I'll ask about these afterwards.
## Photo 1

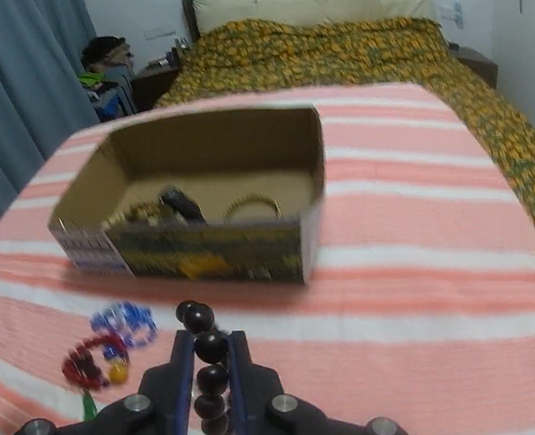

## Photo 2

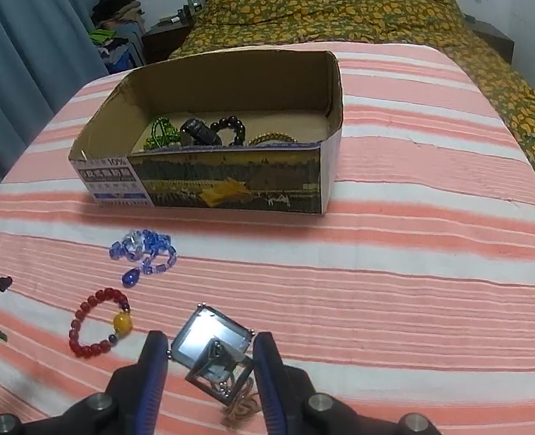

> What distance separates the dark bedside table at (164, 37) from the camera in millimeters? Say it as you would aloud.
two thousand sixteen millimetres
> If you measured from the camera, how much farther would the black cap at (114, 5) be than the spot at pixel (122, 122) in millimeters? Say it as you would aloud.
one thousand four hundred fifty-seven millimetres
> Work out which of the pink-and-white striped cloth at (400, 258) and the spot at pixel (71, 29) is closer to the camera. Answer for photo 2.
the pink-and-white striped cloth at (400, 258)
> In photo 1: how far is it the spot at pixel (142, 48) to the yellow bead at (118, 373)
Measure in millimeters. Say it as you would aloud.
two thousand six hundred twenty-eight millimetres
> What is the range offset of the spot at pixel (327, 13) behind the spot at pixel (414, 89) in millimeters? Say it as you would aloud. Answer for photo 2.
one thousand one hundred sixty-three millimetres
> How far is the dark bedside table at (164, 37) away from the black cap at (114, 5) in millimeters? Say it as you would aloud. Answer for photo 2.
five hundred eight millimetres
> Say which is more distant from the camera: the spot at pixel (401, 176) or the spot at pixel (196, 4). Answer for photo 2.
the spot at pixel (196, 4)
